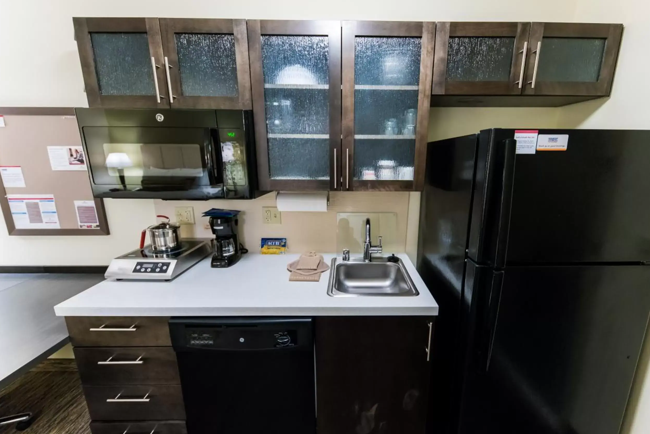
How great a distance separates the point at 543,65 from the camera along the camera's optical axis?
3.96 feet

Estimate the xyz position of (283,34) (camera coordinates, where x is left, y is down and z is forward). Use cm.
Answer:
(17, -83, 126)

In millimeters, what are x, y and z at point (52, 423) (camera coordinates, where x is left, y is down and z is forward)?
(1565, 1199, 1758)

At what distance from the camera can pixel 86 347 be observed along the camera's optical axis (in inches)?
51.2

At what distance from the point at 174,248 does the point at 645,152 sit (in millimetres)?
2122

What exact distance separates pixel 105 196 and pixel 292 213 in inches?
35.5

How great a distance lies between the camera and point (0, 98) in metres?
1.69

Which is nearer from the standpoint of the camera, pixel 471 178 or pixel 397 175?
pixel 471 178

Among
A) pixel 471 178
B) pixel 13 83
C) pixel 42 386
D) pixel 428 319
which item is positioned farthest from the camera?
pixel 42 386

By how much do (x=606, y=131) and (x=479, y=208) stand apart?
0.47 metres

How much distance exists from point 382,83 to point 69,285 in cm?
212

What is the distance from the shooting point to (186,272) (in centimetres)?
155

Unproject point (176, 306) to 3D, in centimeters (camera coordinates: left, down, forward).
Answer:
(61, 38, 122)

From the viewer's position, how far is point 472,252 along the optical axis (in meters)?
1.00

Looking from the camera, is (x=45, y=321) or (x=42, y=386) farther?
(x=42, y=386)

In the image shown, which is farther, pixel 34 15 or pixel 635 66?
pixel 34 15

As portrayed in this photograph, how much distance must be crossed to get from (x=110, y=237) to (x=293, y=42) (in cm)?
163

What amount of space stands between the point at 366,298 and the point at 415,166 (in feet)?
2.21

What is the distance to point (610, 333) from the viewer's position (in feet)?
3.35

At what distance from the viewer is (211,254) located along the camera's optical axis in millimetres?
1786

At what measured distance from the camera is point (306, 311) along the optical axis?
1.20m

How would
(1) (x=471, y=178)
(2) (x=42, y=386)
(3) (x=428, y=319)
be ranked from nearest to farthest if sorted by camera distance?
1. (1) (x=471, y=178)
2. (3) (x=428, y=319)
3. (2) (x=42, y=386)

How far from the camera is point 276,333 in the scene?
47.4 inches
